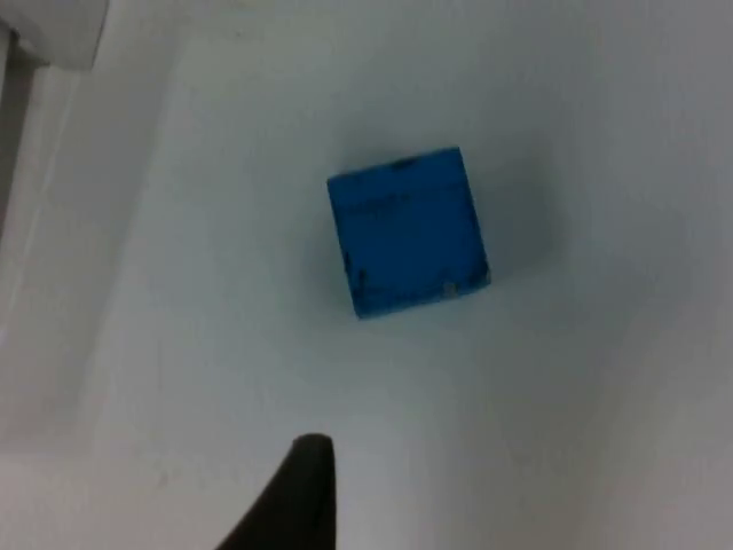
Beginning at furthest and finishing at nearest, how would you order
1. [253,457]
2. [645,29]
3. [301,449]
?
[645,29] > [253,457] > [301,449]

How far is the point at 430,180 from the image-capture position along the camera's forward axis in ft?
0.83

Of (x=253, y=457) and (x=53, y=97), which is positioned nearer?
(x=253, y=457)

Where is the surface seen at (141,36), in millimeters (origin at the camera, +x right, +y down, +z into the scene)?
(-101, -117, 317)

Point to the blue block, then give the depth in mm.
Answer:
(408,243), 250 mm

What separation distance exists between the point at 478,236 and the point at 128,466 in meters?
0.17

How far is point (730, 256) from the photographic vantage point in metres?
0.30

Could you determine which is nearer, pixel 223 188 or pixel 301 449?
pixel 301 449

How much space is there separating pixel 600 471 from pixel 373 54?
204 mm

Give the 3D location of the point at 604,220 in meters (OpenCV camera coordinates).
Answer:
(0.103, -0.032, 0.301)

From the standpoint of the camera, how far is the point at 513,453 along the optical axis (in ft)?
0.95

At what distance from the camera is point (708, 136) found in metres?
0.30

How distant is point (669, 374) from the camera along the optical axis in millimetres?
292

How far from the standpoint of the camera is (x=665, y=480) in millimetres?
287

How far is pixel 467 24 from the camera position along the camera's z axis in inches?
12.39

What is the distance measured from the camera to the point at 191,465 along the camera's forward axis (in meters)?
0.29

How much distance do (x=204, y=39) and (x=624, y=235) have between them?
0.20m

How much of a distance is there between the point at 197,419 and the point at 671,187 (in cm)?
22.5
